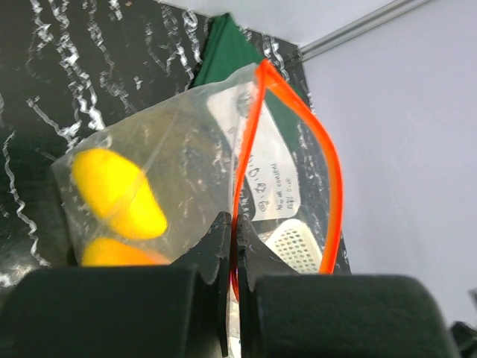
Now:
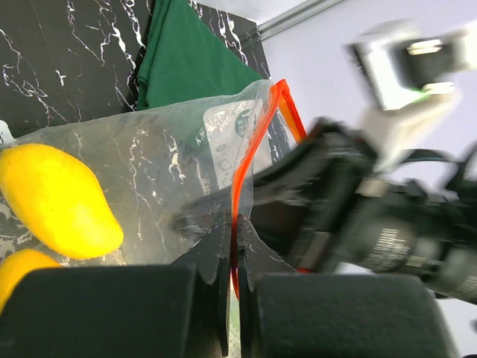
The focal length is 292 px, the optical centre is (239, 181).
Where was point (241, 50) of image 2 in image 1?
[282, 69]
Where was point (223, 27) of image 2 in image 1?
[267, 48]
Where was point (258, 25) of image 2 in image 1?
[299, 48]
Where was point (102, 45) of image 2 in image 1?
[168, 60]
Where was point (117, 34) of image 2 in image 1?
[179, 52]
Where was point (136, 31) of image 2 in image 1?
[194, 50]
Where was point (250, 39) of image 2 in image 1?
[291, 59]
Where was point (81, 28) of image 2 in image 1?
[154, 47]
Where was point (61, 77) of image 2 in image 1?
[137, 83]
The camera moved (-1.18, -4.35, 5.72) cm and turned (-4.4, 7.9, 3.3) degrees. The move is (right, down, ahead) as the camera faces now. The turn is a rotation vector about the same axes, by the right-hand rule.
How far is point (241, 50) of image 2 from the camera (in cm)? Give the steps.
Match in image 1: (282, 69)
Lens distortion: small
Corrected for the turn = (282, 69) rotated by (4.4, -7.9, -3.3) degrees = (235, 42)
Disparity in y = 42 − 50 = -8 px, too small to triangulate
Depth by eye ≈ 61.2 cm
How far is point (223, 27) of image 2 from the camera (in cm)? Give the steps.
Match in image 1: (267, 48)
Lens distortion: small
Corrected for the turn = (267, 48) rotated by (4.4, -7.9, -3.3) degrees = (218, 20)
Disparity in y = 20 − 27 = -7 px, too small to triangulate
Depth by eye ≈ 56.8 cm
